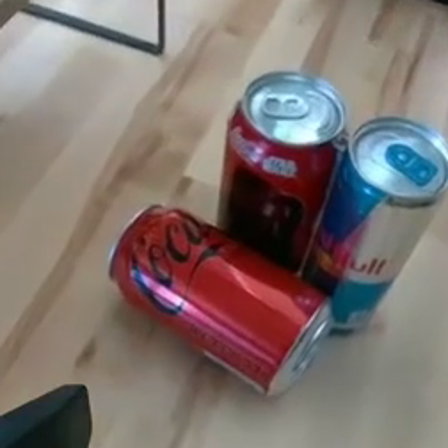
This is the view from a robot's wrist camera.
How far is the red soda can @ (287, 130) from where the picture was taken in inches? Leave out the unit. 11.1
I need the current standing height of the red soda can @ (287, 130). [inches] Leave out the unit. 4.9
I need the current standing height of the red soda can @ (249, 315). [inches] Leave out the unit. 2.6
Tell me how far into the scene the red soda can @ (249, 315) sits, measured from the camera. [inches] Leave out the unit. 11.8
